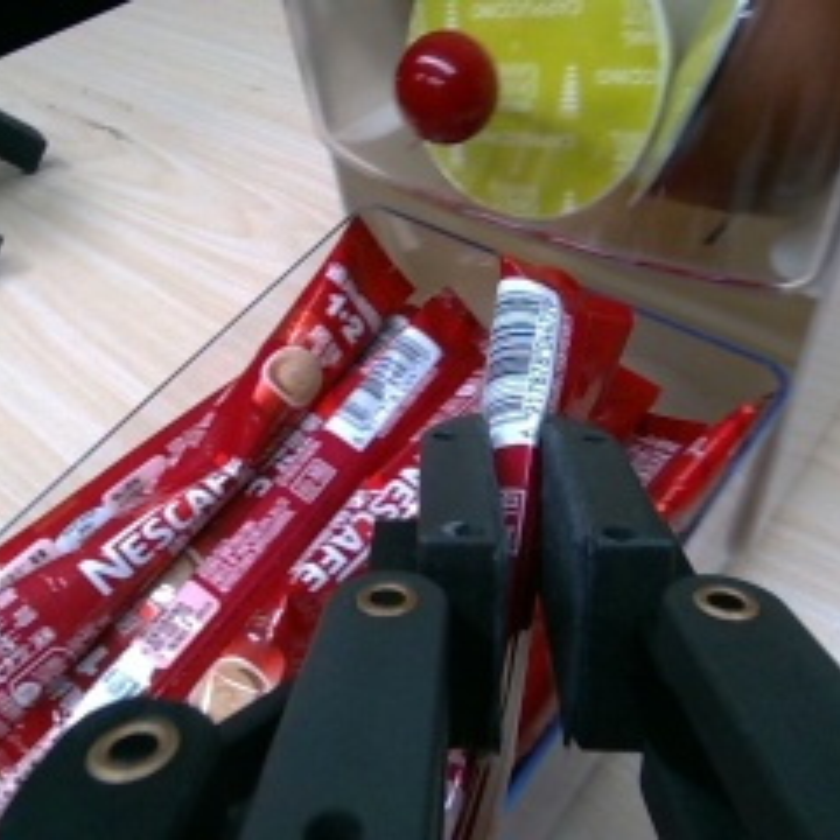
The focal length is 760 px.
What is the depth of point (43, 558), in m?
0.16
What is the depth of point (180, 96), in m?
0.47
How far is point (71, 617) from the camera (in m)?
0.14
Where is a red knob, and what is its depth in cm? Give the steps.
Position in the image: (446, 85)
Edge pixels: (406, 48), (483, 124)
Size in the image = √((483 − 406)² + (124 − 48)²) = 108 px
Actual size ≈ 1.7 cm
Depth = focal length × actual size / size in the image = 760 × 1.7 / 108 = 12.0 cm
